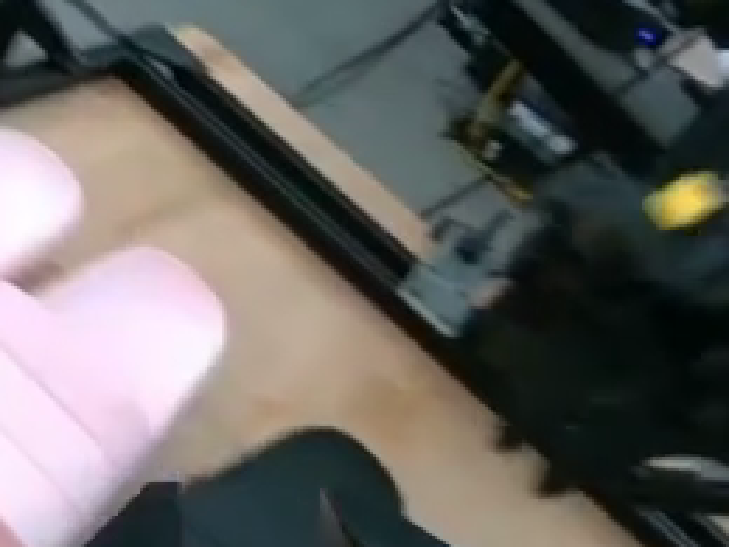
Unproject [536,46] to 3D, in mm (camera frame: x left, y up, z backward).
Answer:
(-187, 258, -1137)

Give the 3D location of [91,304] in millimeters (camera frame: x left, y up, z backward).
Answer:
(122, -13, -392)

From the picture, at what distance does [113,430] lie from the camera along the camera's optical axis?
1.026ft

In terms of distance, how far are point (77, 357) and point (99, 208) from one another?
27.8cm

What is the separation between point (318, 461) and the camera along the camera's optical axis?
417 mm

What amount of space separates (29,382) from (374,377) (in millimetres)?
366

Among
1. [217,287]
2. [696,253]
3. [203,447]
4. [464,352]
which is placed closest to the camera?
[696,253]

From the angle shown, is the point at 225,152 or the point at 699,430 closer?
the point at 699,430

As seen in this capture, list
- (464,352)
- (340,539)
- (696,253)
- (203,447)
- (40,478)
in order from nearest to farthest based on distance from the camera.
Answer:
(340,539) → (40,478) → (696,253) → (203,447) → (464,352)

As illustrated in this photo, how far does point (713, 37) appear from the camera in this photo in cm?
116.5

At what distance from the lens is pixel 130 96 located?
2.317ft

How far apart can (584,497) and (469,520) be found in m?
0.146

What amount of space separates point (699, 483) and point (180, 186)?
43.4 centimetres

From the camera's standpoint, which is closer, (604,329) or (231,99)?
(604,329)

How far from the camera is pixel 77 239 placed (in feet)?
1.783

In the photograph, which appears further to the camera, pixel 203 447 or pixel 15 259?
pixel 203 447

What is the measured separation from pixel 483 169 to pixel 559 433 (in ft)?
11.459

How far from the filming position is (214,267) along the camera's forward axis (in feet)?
2.016

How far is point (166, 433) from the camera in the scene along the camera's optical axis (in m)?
0.375

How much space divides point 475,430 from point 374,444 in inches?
4.58

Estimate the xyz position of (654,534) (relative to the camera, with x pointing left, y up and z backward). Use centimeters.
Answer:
(-20.8, -19.4, -71.1)

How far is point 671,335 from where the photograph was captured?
1.283ft

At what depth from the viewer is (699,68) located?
121.3cm
